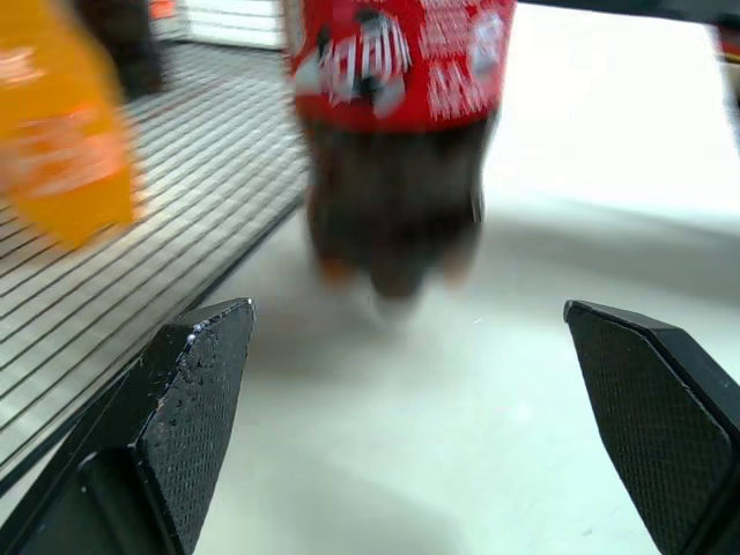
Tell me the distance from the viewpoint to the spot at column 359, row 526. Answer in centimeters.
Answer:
12.9 cm.
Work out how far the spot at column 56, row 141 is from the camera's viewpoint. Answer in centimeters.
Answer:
18.3 cm.
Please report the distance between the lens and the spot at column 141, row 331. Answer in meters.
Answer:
0.182 m.
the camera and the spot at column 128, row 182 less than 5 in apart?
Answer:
No.
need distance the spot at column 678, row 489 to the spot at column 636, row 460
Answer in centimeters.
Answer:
1.1 cm.
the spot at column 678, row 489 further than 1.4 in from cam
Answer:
Yes.
